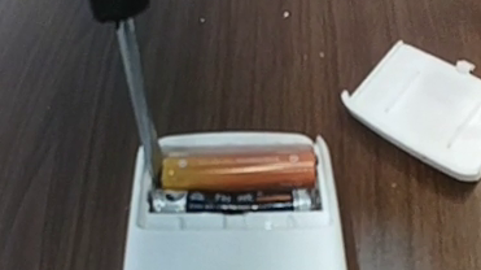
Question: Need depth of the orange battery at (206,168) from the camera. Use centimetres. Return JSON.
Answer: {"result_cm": 11.7}

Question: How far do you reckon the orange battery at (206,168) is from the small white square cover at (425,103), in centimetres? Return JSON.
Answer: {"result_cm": 6.9}

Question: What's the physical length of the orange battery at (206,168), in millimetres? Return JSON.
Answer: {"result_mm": 41}

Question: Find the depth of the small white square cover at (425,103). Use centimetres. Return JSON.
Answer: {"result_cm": 12.3}

